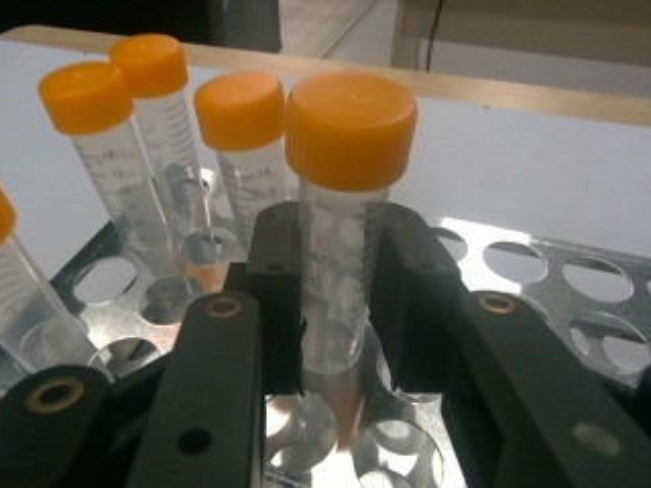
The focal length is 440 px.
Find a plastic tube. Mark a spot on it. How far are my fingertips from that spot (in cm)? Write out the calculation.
Where the fingertips would meet: at (337, 269), depth ~ 11.2 cm
Plastic tube: at (82, 90), depth ~ 10.6 cm
Forward = object depth - fingertip depth = 10.6 - 11.2 = -0.6 cm
Right of the fingertips ~ -6.2 cm
Down from the fingertips ~ -4.3 cm
Distance = sqrt(forward**2 + right**2 + down**2) = sqrt((-0.6)**2 + (-6.2)**2 + (-4.3)**2) = 7.6 cm
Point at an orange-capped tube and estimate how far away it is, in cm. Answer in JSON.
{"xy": [340, 137], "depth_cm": 6.4}
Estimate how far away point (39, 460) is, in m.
0.05
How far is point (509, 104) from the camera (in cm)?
40.1
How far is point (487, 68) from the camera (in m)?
1.64
